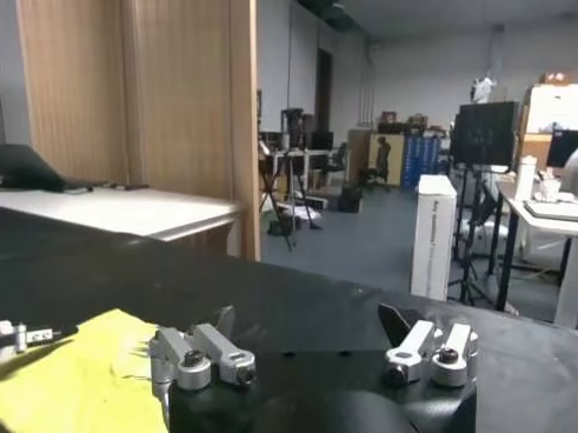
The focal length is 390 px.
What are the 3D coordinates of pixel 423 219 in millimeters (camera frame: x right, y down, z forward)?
(422, 9, 1224)

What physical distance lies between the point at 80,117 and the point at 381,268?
232.4cm

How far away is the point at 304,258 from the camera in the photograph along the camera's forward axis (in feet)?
10.75

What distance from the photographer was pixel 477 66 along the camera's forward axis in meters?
6.87

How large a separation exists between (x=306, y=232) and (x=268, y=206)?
820 millimetres

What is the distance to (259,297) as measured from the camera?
0.64 metres

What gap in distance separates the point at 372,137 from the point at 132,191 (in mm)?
6210

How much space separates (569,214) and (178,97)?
1.61m

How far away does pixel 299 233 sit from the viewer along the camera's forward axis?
4091 mm

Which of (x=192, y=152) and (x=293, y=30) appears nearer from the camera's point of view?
(x=192, y=152)

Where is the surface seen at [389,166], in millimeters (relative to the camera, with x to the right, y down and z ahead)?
(1865, -932, 7275)

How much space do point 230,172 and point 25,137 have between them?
104.18 inches

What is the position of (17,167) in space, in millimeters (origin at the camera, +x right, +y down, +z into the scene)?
(-1075, -193, 1534)

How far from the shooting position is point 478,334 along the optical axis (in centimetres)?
53.5

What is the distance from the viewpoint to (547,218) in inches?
51.28

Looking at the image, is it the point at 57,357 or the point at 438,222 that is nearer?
the point at 57,357

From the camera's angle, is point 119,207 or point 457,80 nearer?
point 119,207

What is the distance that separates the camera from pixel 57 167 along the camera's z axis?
2114mm

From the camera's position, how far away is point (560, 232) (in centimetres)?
117.1

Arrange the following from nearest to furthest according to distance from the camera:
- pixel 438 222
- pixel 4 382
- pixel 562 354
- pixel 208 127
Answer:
pixel 4 382, pixel 562 354, pixel 438 222, pixel 208 127

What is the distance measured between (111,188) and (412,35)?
705.1cm

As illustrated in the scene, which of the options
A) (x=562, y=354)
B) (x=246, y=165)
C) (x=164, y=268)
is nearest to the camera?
(x=562, y=354)

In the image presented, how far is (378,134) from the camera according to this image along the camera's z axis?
722.6 cm
